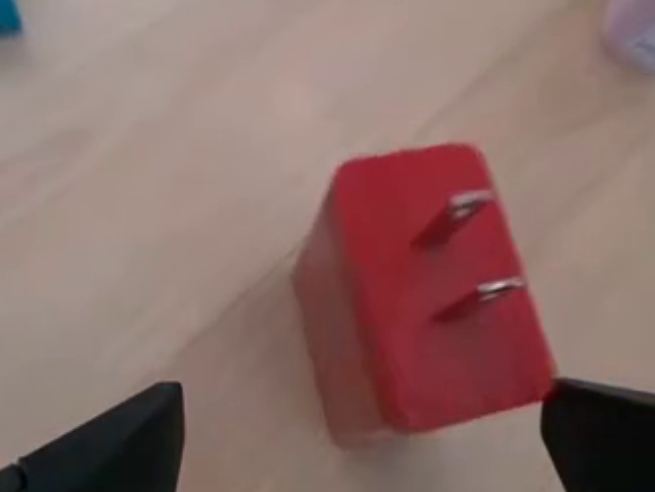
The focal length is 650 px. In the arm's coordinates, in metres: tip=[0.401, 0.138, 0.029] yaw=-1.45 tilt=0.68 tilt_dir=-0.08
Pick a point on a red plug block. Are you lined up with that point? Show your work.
Red plug block: at (429, 292)
Spot straight below the gripper: (375, 412)
Gap right in the picture: about 0.005 m
Gap up in the picture: about 0.018 m
Picture right, in the arm's axes = (cos(yaw), sin(yaw)) = (cos(-1.45), sin(-1.45)) = (0.121, -0.993)
Picture up, in the arm's axes = (-sin(yaw), cos(yaw)) = (0.993, 0.121)
Move = gap right * picture right + gap up * picture up = 0.005 * (0.121, -0.993) + 0.018 * (0.993, 0.121) = (0.018, -0.003) m
Goal = tip + move = (0.401, 0.138) + (0.018, -0.003) = (0.419, 0.135) m
Length of the move = sqrt(0.018^2 + (-0.003)^2) = 0.018 m
Lined up (within 0.02 m)? 0.018 < 0.02, so yes
